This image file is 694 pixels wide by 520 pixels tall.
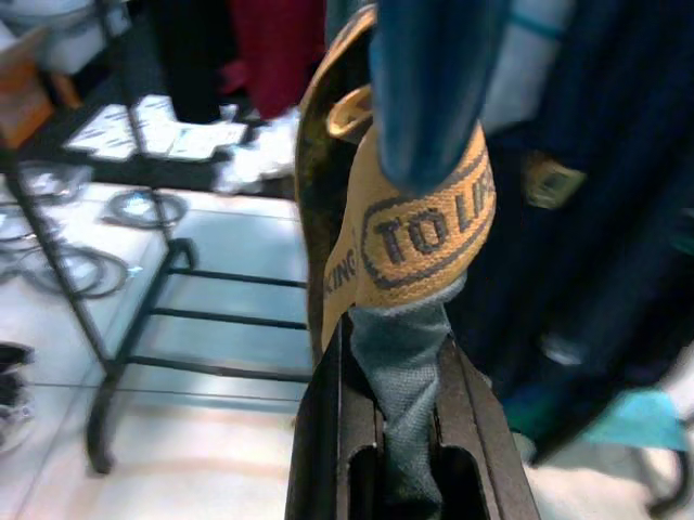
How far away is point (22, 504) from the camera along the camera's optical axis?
682 millimetres

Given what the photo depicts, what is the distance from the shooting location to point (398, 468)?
6.7 centimetres

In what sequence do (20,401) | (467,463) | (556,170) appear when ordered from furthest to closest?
(20,401) > (556,170) > (467,463)

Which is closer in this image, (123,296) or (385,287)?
(385,287)

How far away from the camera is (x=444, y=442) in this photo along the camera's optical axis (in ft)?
0.214

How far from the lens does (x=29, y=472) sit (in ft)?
2.325

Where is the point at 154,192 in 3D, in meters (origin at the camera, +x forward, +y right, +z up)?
(0.960, -0.421, 0.138)

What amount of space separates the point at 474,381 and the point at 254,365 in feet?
2.753

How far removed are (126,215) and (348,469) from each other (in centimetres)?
117.3

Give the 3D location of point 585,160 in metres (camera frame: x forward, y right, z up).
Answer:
(0.370, 0.203, 0.080)

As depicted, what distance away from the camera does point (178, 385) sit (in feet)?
2.698

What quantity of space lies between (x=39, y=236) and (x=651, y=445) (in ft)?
3.373

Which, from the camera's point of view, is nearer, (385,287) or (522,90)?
(385,287)

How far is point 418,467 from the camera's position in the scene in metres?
0.067

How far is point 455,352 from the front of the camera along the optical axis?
76mm

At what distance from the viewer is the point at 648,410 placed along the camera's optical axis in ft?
2.584

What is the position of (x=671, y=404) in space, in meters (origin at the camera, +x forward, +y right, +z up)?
(0.806, 0.602, -0.277)

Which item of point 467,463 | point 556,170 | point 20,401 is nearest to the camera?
point 467,463

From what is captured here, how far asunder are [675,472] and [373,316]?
106.7cm

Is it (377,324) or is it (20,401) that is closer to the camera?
(377,324)

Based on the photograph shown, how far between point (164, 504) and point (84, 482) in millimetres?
136

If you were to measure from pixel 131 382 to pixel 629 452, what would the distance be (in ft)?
3.225

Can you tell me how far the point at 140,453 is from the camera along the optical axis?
0.744m
